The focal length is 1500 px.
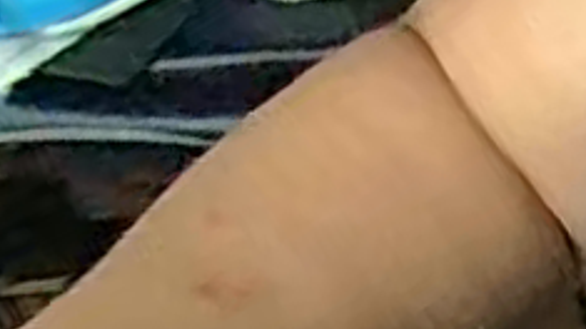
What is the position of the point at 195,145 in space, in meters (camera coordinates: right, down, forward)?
(-0.043, -0.008, 0.676)

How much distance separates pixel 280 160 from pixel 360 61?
44 millimetres

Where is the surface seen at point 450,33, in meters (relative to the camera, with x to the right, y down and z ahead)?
(0.039, -0.033, 0.373)

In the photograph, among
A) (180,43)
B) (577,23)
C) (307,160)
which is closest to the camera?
(577,23)

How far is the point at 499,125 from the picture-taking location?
0.357m

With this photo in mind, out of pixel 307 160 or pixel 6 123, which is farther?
pixel 6 123

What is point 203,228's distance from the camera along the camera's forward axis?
13.58 inches

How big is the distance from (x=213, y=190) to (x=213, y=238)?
0.63 inches

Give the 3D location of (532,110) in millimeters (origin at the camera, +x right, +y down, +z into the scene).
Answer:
(55, -12, 343)

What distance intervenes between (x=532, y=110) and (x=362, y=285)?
2.21 inches

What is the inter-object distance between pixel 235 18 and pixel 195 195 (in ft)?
1.045

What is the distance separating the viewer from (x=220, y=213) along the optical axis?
13.66 inches

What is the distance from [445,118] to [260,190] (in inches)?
1.92

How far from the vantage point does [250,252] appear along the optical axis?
337 mm

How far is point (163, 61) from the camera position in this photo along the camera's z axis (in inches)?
25.95

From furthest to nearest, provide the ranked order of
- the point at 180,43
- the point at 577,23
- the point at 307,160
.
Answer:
the point at 180,43 → the point at 307,160 → the point at 577,23

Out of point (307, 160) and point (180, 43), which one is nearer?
point (307, 160)

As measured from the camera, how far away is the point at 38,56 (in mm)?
656

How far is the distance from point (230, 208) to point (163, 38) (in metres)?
0.322

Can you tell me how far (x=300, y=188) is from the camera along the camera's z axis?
35.0cm

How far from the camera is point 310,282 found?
1.098 ft

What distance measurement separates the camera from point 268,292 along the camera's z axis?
1.082 ft
